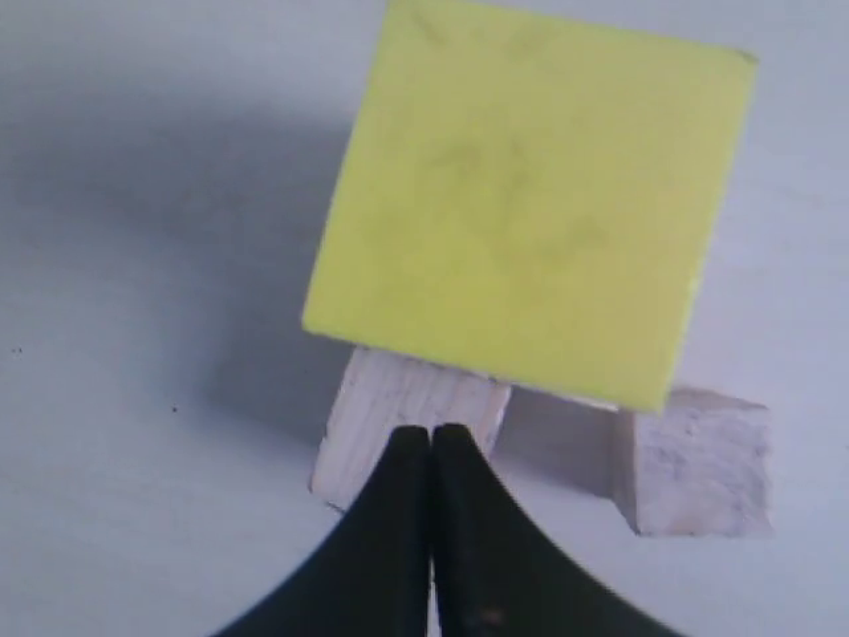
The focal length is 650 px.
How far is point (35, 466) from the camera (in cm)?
26.2
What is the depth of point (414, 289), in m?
0.105
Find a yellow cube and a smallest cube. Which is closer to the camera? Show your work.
Yellow cube: at (528, 195), depth ≈ 10.4 cm
Smallest cube: at (691, 477), depth ≈ 19.5 cm
Depths: 10.4 < 19.5
Closer to the camera: yellow cube
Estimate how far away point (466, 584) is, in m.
0.070
